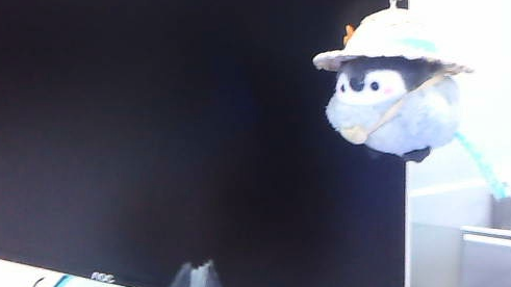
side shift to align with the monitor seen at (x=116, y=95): Left: 88 millimetres
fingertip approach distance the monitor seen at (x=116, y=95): 229 millimetres
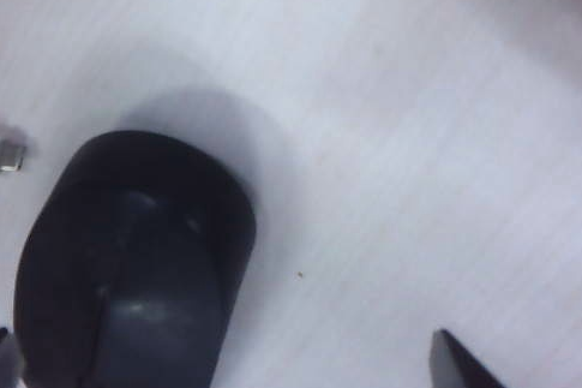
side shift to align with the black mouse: Left: 25 millimetres
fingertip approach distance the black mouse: 41 millimetres
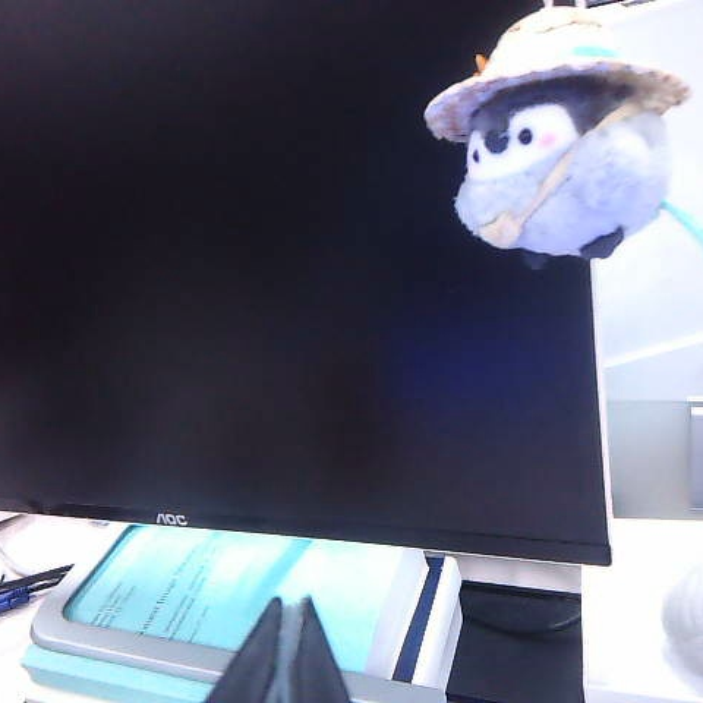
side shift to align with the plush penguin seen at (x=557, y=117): Right: 61 millimetres
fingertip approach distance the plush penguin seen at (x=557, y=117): 123 millimetres
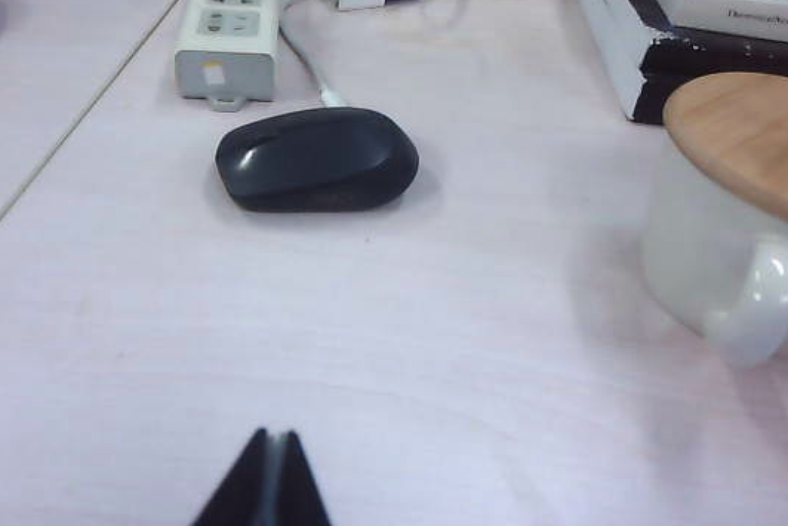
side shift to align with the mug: Right: 147 millimetres
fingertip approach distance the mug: 138 millimetres
